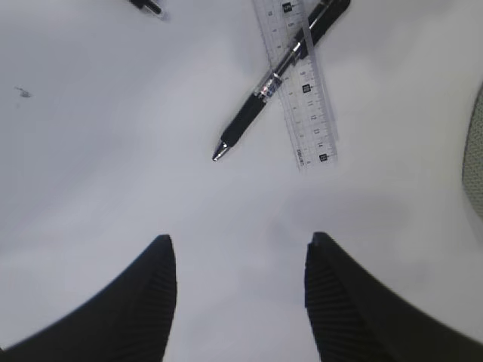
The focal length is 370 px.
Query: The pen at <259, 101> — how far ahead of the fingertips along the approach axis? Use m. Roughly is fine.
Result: 0.14 m.
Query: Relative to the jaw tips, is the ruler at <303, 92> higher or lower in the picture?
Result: Higher.
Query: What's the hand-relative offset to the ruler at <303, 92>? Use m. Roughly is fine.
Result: Right: 0.05 m, up: 0.02 m and forward: 0.14 m.
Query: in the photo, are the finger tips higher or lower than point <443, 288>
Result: Higher.
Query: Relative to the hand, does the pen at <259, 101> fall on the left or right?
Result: Right.
